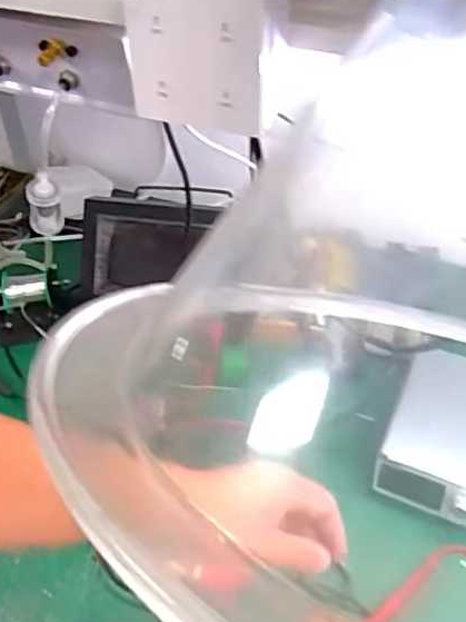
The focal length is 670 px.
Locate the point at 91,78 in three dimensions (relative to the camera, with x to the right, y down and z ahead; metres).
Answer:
(-0.114, -0.188, 0.518)

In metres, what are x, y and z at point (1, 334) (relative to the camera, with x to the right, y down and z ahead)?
(-0.297, 0.029, 0.847)

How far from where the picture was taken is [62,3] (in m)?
0.43

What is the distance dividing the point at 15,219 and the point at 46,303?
0.806 ft

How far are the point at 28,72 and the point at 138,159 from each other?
411 mm

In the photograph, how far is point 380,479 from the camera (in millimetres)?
683

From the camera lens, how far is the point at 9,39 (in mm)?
505

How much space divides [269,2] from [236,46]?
0.099 feet

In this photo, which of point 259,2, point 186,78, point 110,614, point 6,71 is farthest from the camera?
point 110,614

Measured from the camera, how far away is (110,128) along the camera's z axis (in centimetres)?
88.1

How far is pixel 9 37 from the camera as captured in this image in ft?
1.65

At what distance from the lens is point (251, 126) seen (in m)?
0.40

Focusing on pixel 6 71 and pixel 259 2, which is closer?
pixel 259 2

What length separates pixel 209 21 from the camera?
350 millimetres

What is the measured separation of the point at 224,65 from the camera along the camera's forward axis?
369 millimetres

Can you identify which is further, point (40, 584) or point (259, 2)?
point (40, 584)

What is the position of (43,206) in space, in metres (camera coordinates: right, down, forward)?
(-0.161, -0.089, 0.553)

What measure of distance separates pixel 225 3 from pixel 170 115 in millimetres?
86

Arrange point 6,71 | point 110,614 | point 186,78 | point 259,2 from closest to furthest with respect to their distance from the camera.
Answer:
point 259,2 < point 186,78 < point 6,71 < point 110,614

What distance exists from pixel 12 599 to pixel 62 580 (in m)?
0.05

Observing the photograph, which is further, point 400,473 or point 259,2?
point 400,473

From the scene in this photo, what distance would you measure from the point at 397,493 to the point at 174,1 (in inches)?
20.11

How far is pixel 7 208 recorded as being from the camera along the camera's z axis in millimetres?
1025
